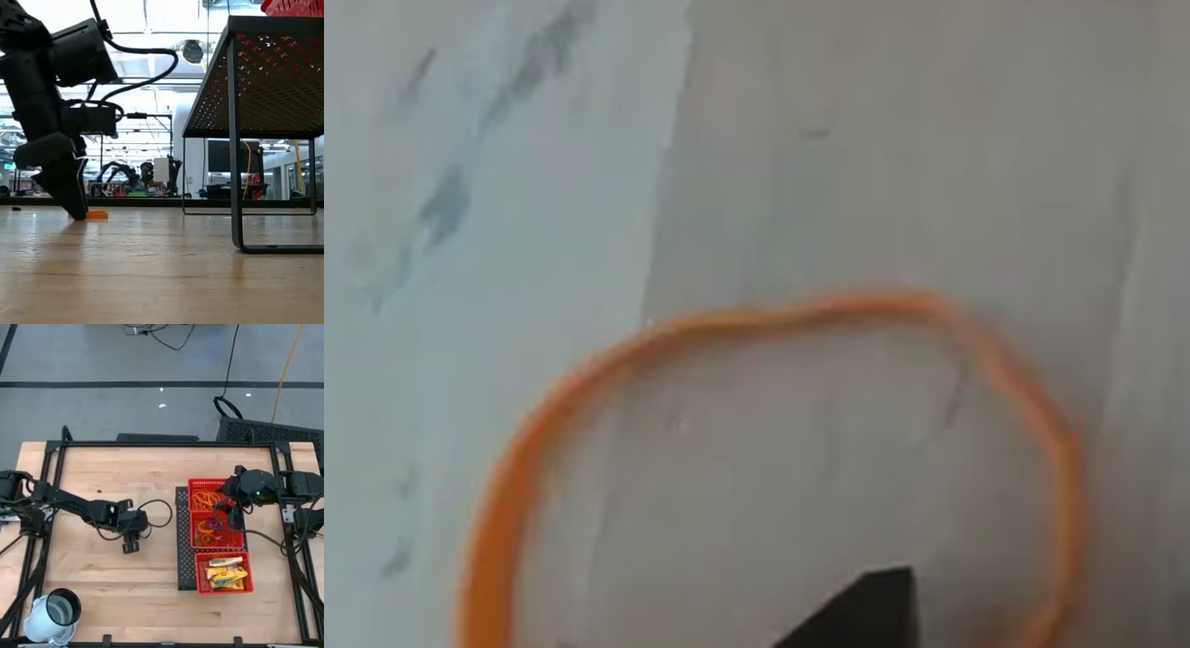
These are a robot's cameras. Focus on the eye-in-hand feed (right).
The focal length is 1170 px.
Guess how far pixel (419, 58) is from the lens.
=> 121 millimeters.
please estimate depth for pixel (789, 412)
=> 106 millimeters.
Need depth of pixel (523, 291) from the camera.
=> 115 millimeters.
